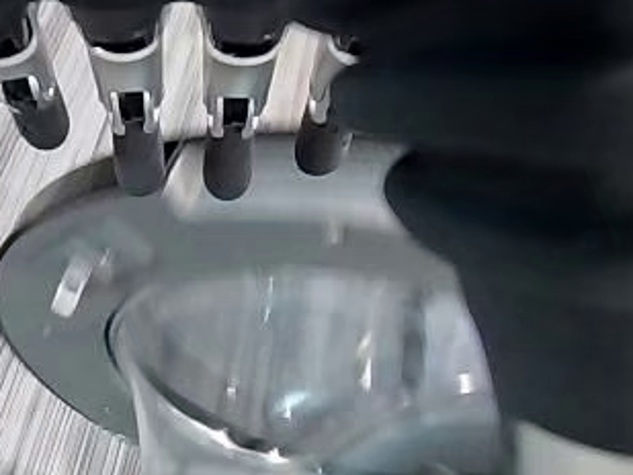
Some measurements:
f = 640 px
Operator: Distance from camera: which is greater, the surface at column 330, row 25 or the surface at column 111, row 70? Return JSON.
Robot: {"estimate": "surface at column 111, row 70"}
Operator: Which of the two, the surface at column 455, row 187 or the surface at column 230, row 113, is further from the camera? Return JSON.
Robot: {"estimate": "surface at column 230, row 113"}
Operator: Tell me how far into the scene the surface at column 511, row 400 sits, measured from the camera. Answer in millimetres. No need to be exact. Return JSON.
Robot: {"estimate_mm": 77}
